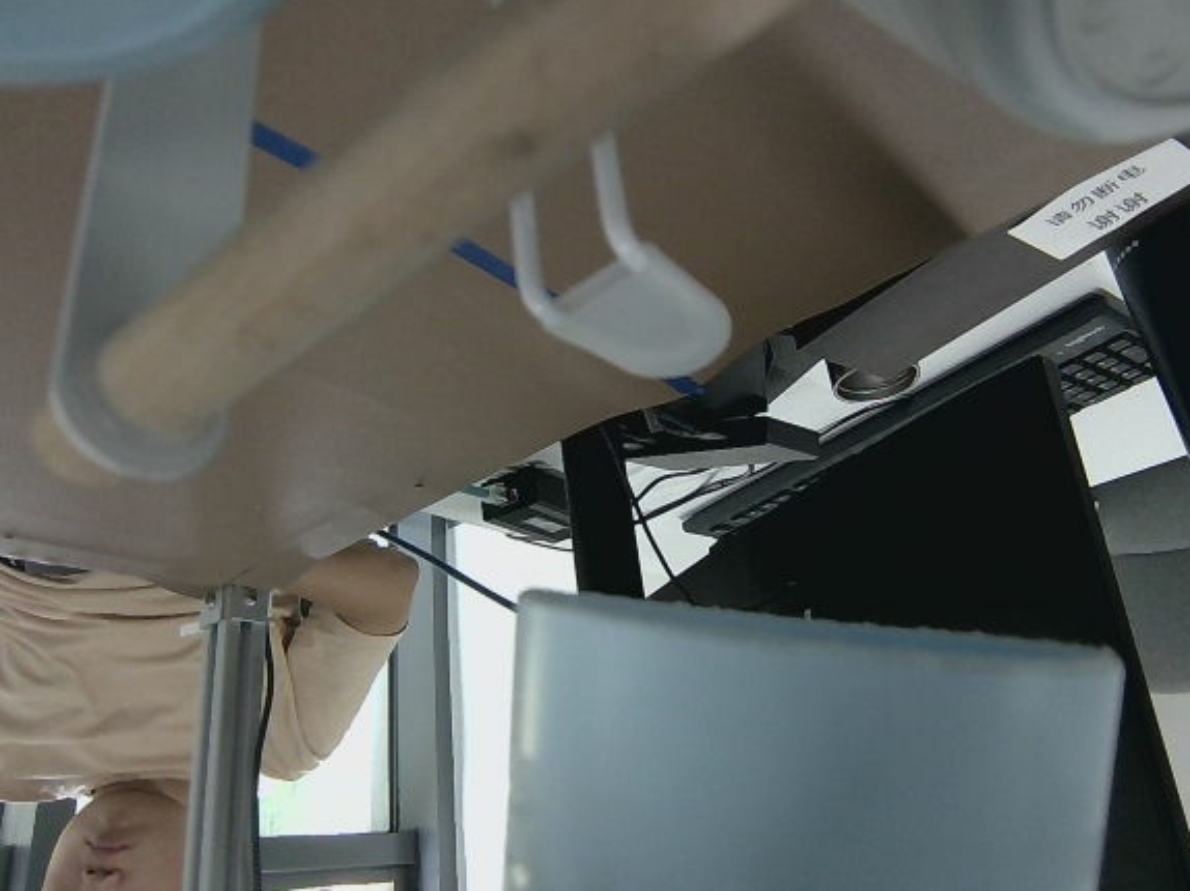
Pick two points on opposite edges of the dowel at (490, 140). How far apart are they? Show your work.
Actual size ≈ 1.1 cm
Edges: (441, 71), (525, 189)
Size in the image = √((525 - 441)² + (189 - 71)²) = 145 px
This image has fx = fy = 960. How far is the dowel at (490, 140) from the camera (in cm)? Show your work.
Depth = focal length · actual size / size in the image = 960 · 1.1 / 145 = 7.3 cm
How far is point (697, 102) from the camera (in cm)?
31.3
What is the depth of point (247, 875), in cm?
58.0
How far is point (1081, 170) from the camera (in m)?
0.372
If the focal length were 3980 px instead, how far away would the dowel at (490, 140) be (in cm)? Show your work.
Depth = focal length · actual size / size in the image = 3980 · 1.1 / 145 = 30.2 cm
